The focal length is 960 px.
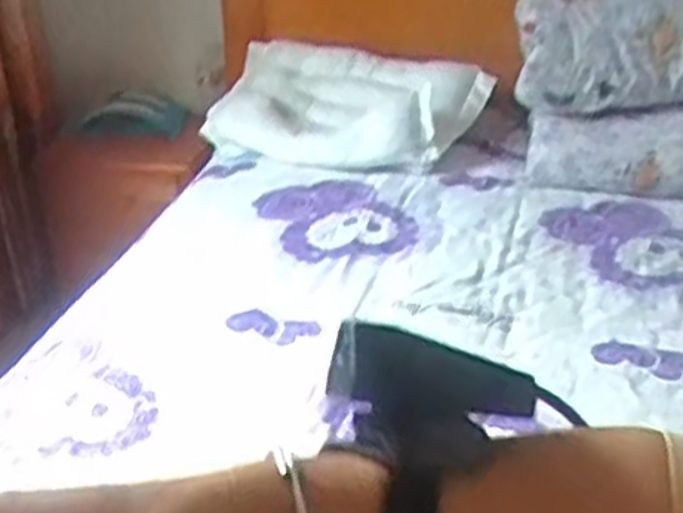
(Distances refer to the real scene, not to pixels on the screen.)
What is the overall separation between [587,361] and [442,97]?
2.198 ft

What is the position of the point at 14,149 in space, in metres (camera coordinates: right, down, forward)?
(-0.789, -0.259, 2.298)

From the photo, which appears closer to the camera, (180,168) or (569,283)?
(569,283)

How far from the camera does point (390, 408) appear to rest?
0.323 metres

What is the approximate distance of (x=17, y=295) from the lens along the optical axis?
2.341 meters

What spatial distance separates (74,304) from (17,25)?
972 mm

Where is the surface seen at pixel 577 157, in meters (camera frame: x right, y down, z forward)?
(0.425, -0.178, 1.751)

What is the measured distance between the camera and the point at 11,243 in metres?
2.310

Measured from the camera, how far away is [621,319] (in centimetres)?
144.7

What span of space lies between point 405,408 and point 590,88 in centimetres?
141.7

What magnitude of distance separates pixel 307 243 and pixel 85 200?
2.114 ft

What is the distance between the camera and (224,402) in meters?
1.287

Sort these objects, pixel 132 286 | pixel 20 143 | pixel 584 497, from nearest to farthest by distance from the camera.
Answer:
pixel 584 497
pixel 132 286
pixel 20 143

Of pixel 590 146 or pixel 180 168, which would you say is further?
pixel 180 168

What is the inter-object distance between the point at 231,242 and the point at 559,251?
0.559 m

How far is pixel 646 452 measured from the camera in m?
0.345

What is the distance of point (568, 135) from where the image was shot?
5.752ft

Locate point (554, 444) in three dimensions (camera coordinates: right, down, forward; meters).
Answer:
(0.075, 0.066, 0.340)

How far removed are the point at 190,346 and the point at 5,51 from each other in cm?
117.1

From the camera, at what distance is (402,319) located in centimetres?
149.1

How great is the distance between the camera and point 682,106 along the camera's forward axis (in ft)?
5.592

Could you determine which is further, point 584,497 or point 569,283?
point 569,283

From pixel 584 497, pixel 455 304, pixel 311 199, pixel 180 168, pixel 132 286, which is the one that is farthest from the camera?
pixel 180 168
